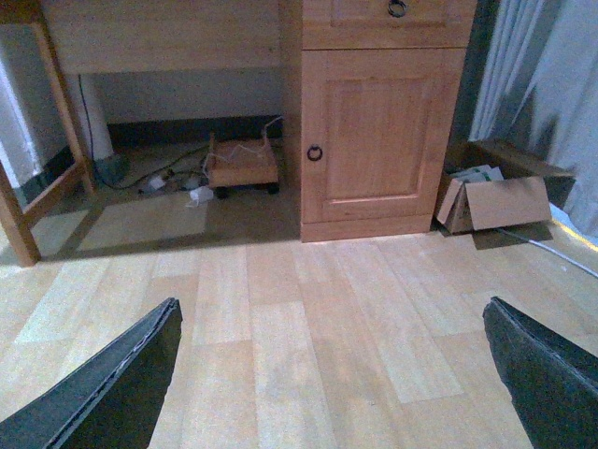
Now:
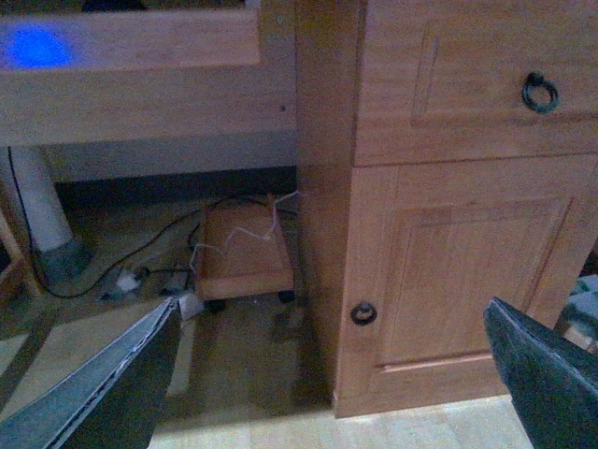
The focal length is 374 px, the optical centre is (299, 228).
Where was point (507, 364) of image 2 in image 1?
on the gripper
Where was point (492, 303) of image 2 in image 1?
on the gripper
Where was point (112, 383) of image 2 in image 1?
on the gripper
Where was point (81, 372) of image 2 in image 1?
on the gripper
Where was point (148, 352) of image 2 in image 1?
on the gripper
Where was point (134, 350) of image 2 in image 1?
on the gripper
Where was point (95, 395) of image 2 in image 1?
on the gripper
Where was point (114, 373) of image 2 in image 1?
on the gripper
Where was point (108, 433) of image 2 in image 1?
on the gripper
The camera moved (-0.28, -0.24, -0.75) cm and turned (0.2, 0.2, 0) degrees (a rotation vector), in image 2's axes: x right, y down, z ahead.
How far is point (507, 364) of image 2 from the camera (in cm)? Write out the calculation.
Same point in image 1: it moves with the camera, so can't triangulate
Depth by eye ≈ 9.1 cm
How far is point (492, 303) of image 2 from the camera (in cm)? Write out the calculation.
Same point in image 1: it moves with the camera, so can't triangulate
Depth by eye ≈ 9.8 cm
